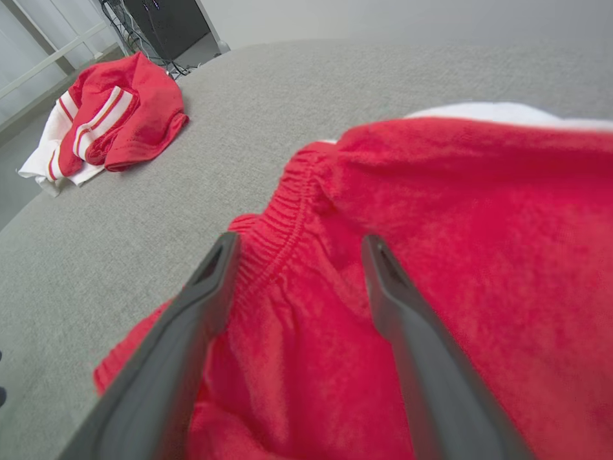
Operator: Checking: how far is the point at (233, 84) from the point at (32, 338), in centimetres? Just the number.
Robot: 28.7
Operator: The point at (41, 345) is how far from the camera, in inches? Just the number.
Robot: 7.0
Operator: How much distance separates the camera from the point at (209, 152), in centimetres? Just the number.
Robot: 25.1
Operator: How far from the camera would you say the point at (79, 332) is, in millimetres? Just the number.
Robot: 173
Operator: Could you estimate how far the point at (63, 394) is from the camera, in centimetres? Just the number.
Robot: 15.1
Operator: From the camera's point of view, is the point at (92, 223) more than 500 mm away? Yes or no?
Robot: no
